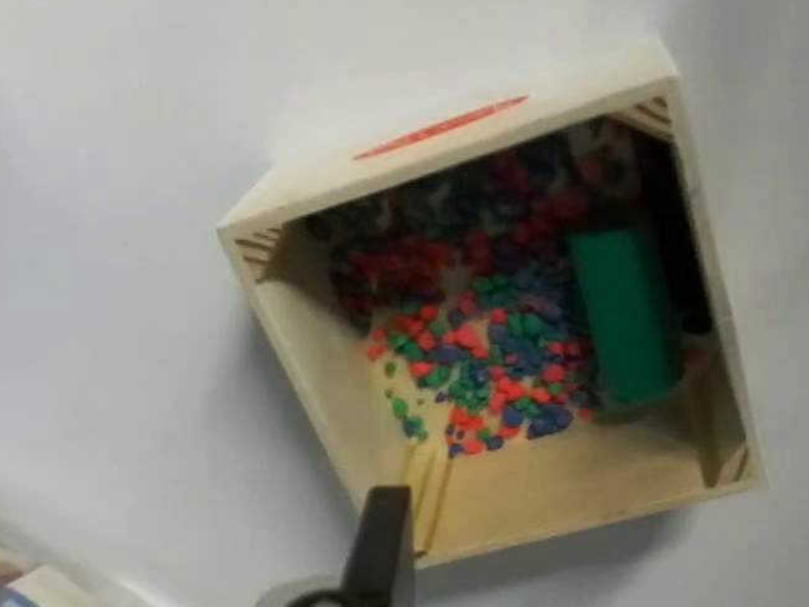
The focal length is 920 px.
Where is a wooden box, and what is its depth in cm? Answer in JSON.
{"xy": [645, 463], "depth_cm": 31.7}
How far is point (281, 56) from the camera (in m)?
0.290
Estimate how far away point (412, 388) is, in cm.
34.3
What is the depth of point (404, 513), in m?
0.144
